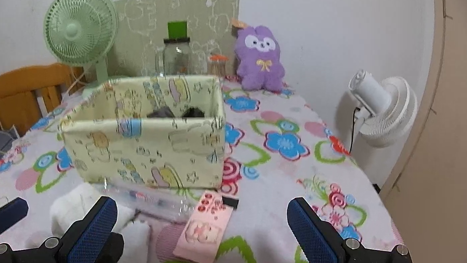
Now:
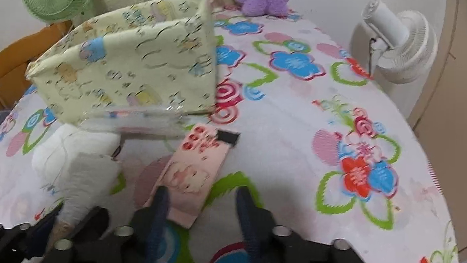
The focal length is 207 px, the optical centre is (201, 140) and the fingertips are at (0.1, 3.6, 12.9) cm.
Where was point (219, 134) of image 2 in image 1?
[224, 200]
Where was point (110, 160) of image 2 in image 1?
[141, 223]
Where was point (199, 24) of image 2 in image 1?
[221, 126]
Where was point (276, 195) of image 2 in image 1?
[265, 253]
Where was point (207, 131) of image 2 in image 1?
[215, 197]
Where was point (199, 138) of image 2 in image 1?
[209, 202]
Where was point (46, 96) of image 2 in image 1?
[72, 151]
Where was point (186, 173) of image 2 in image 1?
[204, 228]
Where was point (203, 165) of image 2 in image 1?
[216, 223]
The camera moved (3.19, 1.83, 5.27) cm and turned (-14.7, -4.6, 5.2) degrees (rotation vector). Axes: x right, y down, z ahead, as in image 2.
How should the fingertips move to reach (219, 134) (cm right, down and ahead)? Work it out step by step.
Same point in image 1: (224, 200)
Lens distortion: small
Corrected for the turn = (224, 200) rotated by (14.7, 4.6, -5.2) degrees = (243, 143)
Parallax in x = 243 - 219 = 24 px
Pixels from centre = 243 - 201 = 42 px
Depth = (focal length * move right - pixels from centre * move ahead) / parallax = (207 * 3.19 - 42 * 5.27) / 24 = (660.33 - 221.34) / 24 = 438.99 / 24 = 18.3 cm
Right of the camera = (x - centre x) * depth / focal length = (219 - 201) * 18.3 / 207 = 1.6 cm
Down from the camera = (y - centre y) * depth / focal length = (134 - 140) * 18.3 / 207 = -0.5 cm
Offset = (right, down, depth) - fingertips = (1.6, -0.5, 18.3) - (0.1, 3.6, 12.9) = (1.5, -4.1, 5.4) cm
Is that point where the fingertips would close? no
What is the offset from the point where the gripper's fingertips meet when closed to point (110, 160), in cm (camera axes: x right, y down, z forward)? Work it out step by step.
Same point in image 1: (141, 223)
Lens distortion: small
Corrected for the turn = (141, 223) rotated by (14.7, 4.6, -5.2) degrees = (167, 169)
Parallax in x = 167 - 110 = 57 px
Pixels from centre = 167 - 201 = -34 px
Depth = (focal length * move right - pixels from centre * move ahead) / parallax = (207 * 3.19 - (-34) * 5.27) / 57 = (660.33 - (-179.18)) / 57 = 839.51 / 57 = 14.7 cm
Right of the camera ~ -7.0 cm
Down from the camera ~ 1.6 cm
Offset = (right, down, depth) - fingertips = (-7.0, 1.6, 14.7) - (0.1, 3.6, 12.9) = (-7.1, -2.0, 1.8) cm
Is that point where the fingertips would close? no
